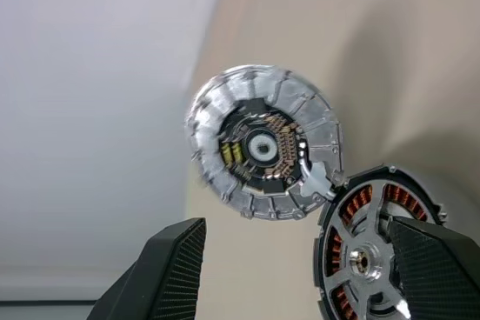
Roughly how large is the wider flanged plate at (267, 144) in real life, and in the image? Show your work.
Actual size: about 8.8 cm
Opposite edges: (222, 73), (311, 211)
Apparent size = sqrt((311 - 222)^2 + (211 - 73)^2) = 164 px
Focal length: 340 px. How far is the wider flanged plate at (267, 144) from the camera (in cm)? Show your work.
Distance from the camera = focal length * actual size / apparent size = 340 * 8.8 / 164 = 18.2 cm
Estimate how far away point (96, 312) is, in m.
0.06
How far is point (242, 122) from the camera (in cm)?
18.3
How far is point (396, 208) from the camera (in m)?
0.15
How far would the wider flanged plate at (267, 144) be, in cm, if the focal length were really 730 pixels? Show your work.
Distance from the camera = focal length * actual size / apparent size = 730 * 8.8 / 164 = 39.2 cm
